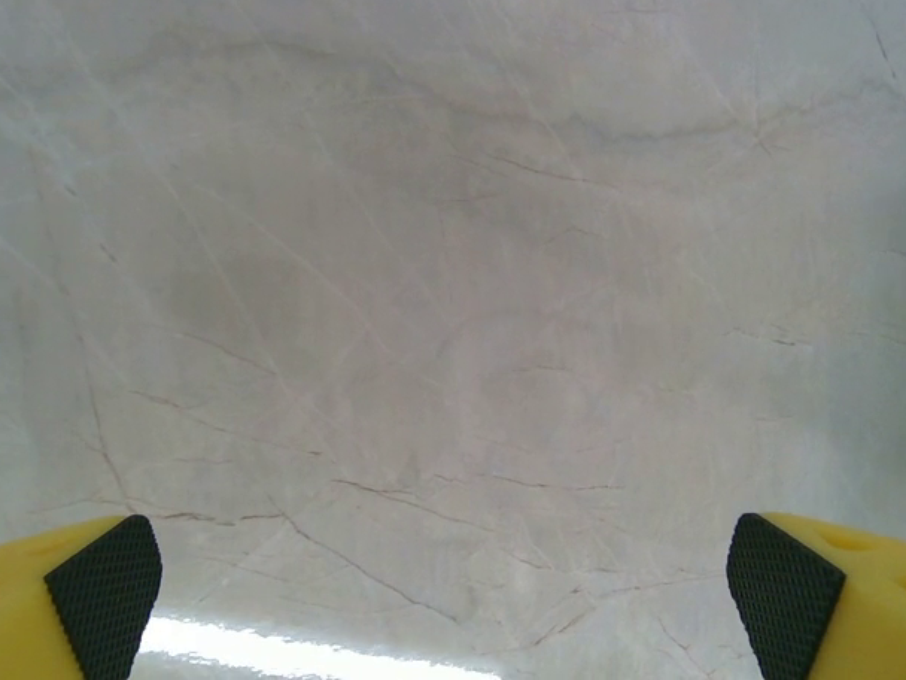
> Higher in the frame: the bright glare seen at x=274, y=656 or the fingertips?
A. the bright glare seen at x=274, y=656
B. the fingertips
B.
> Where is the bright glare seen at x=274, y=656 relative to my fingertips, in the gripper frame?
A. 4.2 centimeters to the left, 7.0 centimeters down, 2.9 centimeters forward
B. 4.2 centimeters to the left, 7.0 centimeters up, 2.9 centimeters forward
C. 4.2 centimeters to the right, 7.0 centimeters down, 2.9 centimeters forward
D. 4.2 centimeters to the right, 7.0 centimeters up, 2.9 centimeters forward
A.
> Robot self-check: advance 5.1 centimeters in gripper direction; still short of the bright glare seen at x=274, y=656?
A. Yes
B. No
B.
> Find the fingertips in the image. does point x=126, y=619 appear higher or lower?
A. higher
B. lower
B.
